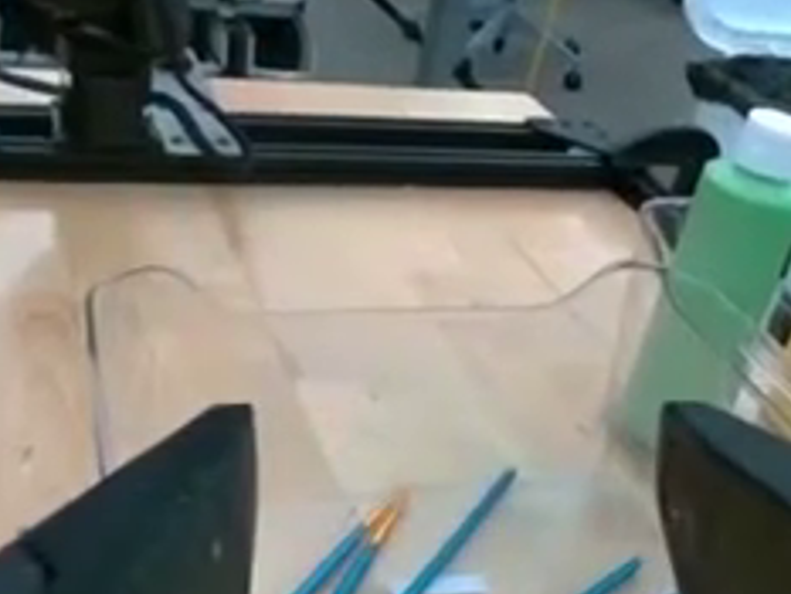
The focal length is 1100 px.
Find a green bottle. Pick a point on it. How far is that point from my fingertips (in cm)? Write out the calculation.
Where the fingertips would meet: pixel (454, 442), depth ≈ 10.9 cm
Green bottle: pixel (755, 205), depth ≈ 45.9 cm
Forward = object depth − fingertip depth = 45.9 − 10.9 = 35.0 cm
Right of the fingertips ≈ 16.0 cm
Down from the fingertips ≈ -4.0 cm
Straight-line distance = √(forward² + right² + down²) = √(35.0² + 16.0² + (-4.0)²) = 38.7 cm
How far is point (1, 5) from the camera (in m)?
2.169
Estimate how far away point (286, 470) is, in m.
0.473
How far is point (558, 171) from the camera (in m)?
0.783
